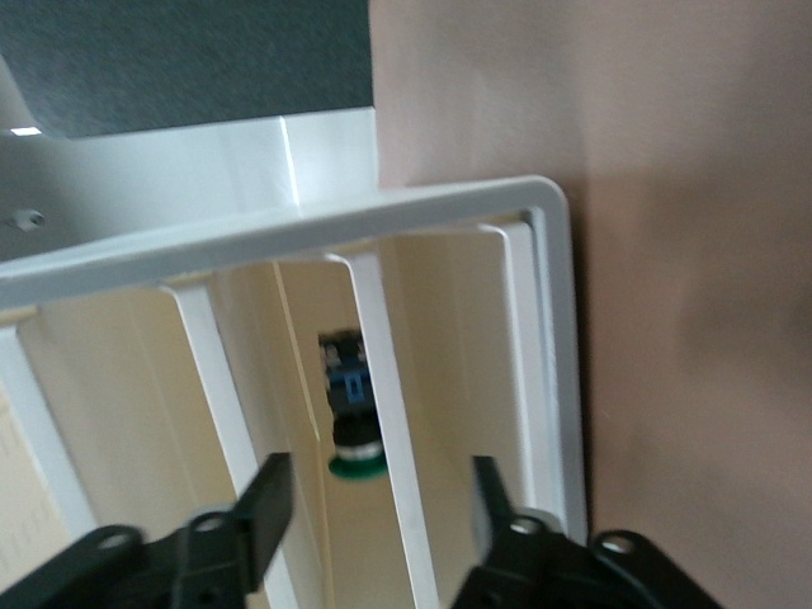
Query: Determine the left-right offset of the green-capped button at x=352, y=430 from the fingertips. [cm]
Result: 1.9 centimeters to the left.
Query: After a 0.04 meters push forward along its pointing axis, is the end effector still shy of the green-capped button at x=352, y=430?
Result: Yes.
